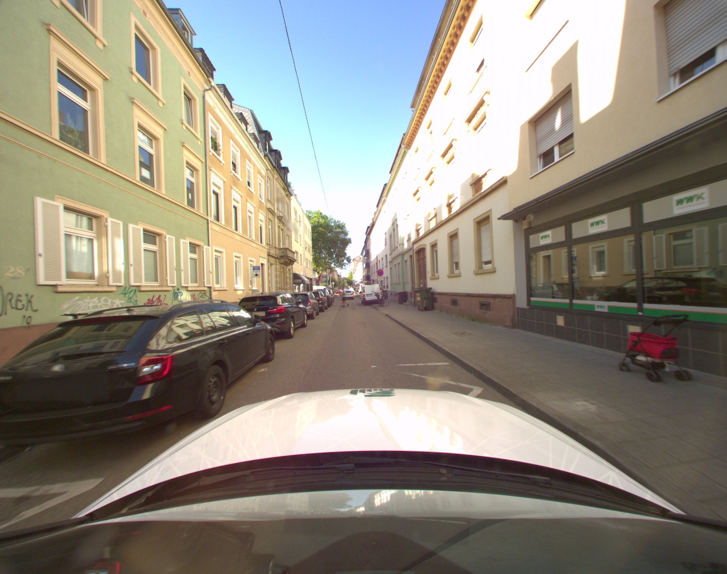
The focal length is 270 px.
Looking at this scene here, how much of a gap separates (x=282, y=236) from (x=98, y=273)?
830 inches

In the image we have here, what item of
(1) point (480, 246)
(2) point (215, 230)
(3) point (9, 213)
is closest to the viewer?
(3) point (9, 213)

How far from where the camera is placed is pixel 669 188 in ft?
13.8

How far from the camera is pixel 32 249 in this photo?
575 centimetres

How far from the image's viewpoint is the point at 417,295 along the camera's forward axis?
53.6ft

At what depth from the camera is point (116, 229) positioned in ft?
25.5

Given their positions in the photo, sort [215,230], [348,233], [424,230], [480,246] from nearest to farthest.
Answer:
[480,246] < [215,230] < [424,230] < [348,233]

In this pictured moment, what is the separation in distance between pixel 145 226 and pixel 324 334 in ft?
22.5

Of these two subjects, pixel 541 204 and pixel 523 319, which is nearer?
pixel 541 204

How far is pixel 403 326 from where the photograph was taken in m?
11.1

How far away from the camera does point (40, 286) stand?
5864 millimetres

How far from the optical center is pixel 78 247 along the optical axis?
23.0 feet

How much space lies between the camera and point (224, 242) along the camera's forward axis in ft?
48.4

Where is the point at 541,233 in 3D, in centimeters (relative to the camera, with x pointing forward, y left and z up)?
(704, -447, 133)

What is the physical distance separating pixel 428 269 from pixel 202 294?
40.0 feet

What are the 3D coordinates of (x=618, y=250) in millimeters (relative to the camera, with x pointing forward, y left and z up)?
(8288, -7620, 1046)

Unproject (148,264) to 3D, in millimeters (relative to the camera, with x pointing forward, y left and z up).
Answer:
(9474, 7679, 707)

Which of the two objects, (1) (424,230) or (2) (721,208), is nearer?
(2) (721,208)

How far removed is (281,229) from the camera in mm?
27807

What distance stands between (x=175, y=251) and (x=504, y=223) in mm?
11921

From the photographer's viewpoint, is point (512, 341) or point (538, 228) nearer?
point (512, 341)

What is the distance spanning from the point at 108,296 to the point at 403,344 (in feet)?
27.0

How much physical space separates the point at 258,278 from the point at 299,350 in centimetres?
1454
